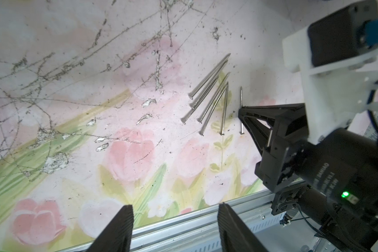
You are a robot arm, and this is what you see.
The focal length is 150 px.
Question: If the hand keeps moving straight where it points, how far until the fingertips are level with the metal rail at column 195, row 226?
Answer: About 11.7cm

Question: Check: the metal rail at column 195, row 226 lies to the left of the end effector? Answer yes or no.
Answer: No

